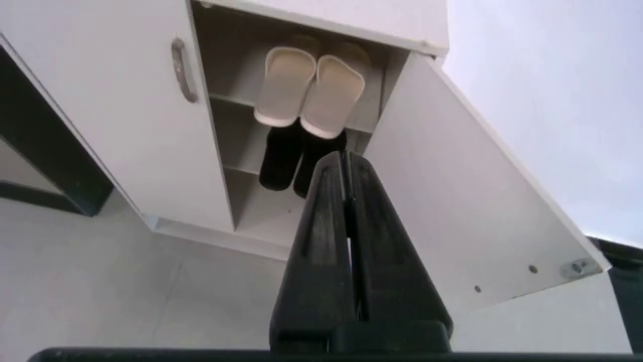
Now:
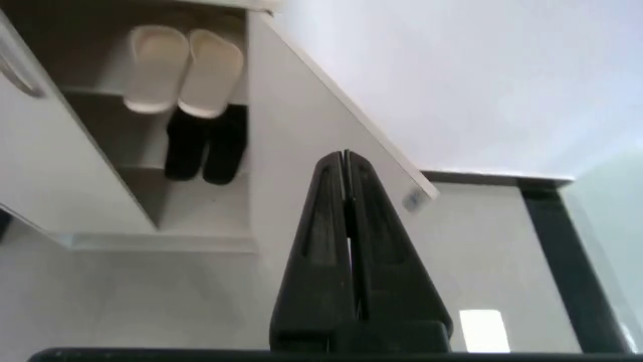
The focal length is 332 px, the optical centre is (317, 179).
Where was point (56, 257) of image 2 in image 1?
[139, 237]
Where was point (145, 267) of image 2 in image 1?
[214, 262]
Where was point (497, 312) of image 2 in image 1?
out of view
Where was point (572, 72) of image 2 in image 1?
out of view
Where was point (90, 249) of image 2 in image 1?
[168, 235]
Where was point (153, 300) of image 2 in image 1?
[216, 295]
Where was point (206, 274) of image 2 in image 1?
[269, 280]
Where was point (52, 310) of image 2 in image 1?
[129, 285]
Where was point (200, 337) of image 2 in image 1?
[255, 341]
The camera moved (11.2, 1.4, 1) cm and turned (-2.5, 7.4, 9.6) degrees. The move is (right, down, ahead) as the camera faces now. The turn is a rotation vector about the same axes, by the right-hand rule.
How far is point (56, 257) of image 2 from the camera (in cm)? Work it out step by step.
In image 1: (139, 237)
Lens distortion: small
Without the rotation = (139, 237) rotated by (2.5, -7.4, -9.6) degrees = (94, 261)
Parallax in x = 94 - 56 = 38 px
Pixels from centre = 94 - 317 = -223 px
Depth = (focal length * move right - pixels from centre * move ahead) / parallax = (332 * 11.2 - (-223) * 1) / 38 = (3718.4 - (-223)) / 38 = 3941.4 / 38 = 103.7 cm
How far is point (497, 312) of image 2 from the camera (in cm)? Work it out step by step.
In image 1: out of view, so can't triangulate
Estimated depth ≈ 108.1 cm
